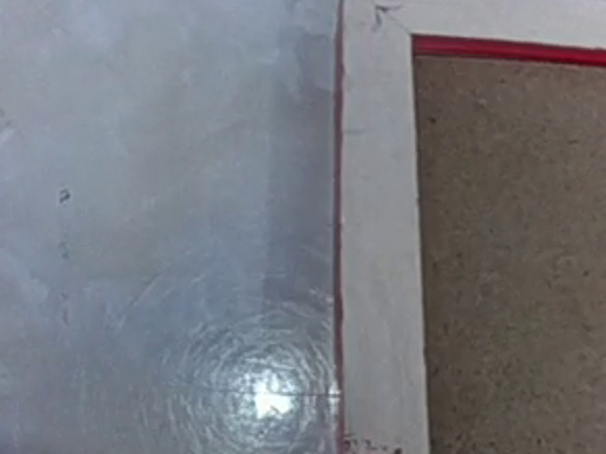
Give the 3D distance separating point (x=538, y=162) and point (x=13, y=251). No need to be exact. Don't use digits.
one hundred nineteen millimetres
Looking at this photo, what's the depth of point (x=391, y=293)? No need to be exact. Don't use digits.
one hundred thirty-six millimetres
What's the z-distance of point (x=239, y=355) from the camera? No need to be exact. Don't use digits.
one hundred fifty millimetres
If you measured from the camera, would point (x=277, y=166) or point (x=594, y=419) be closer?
point (x=594, y=419)
